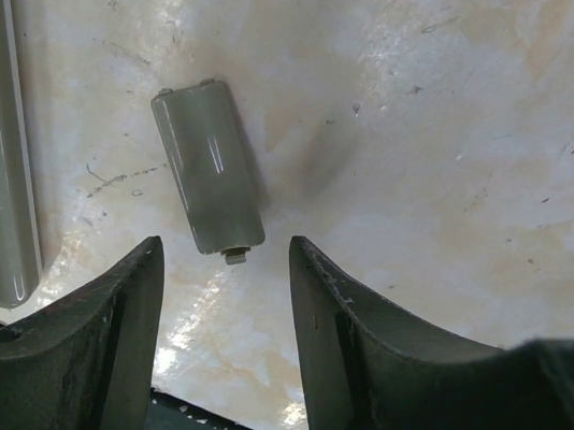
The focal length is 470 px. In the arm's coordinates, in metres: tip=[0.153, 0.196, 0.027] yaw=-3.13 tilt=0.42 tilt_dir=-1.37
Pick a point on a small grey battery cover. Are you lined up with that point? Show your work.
Small grey battery cover: at (196, 116)
Going straight down, the gripper lands at: (228, 233)
Error right in the image: about -0.010 m
Error up in the image: about 0.039 m
Image right, in the arm's axes = (cos(yaw), sin(yaw)) = (cos(-3.13), sin(-3.13)) = (-1.000, -0.012)
Image up, in the arm's axes = (-sin(yaw), cos(yaw)) = (0.012, -1.000)
Move = error right * image right + error up * image up = -0.010 * (-1.000, -0.012) + 0.039 * (0.012, -1.000) = (0.010, -0.039) m
New position = tip + move = (0.153, 0.196) + (0.010, -0.039) = (0.163, 0.157) m
Distance to move = sqrt(0.010^2 + (-0.039)^2) = 0.040 m
Lined up (within 0.02 m)? 0.040 >= 0.02, so no
